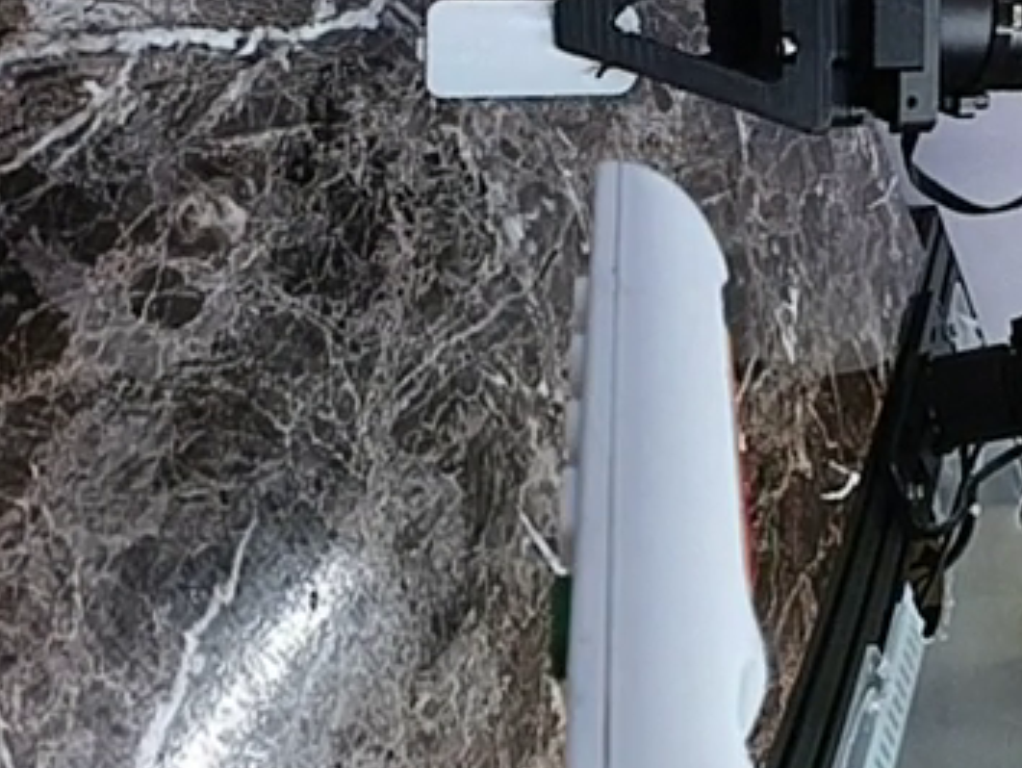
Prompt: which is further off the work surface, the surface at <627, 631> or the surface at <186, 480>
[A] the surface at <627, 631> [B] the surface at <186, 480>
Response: A

